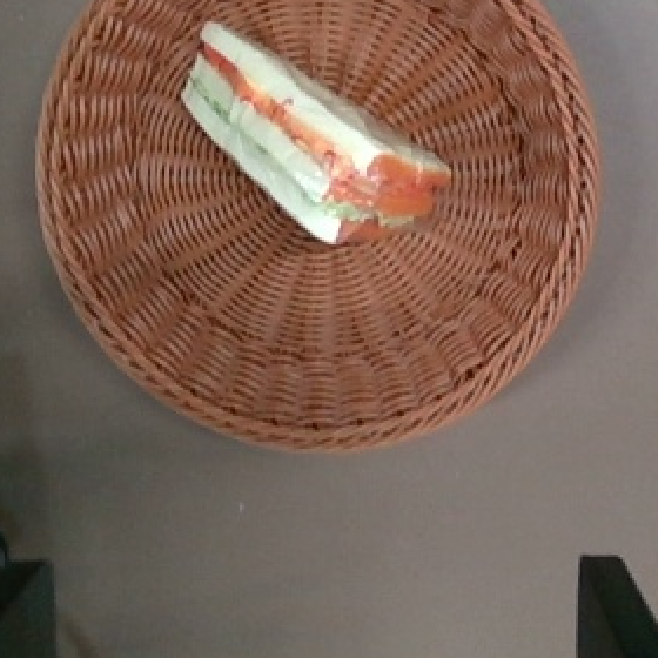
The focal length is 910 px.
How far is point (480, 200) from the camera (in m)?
0.52
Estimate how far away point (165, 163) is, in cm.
51.5
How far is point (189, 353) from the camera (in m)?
0.51
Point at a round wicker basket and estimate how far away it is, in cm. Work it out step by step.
Position in the image: (156, 309)
Edge pixels: (60, 273), (575, 67)
Size in pixels = sqrt((575 - 60)^2 + (273 - 67)^2) = 555 px
Physical size: about 29.2 cm
Distance = focal length * physical size / size in pixels = 910 * 29.2 / 555 = 47.9 cm
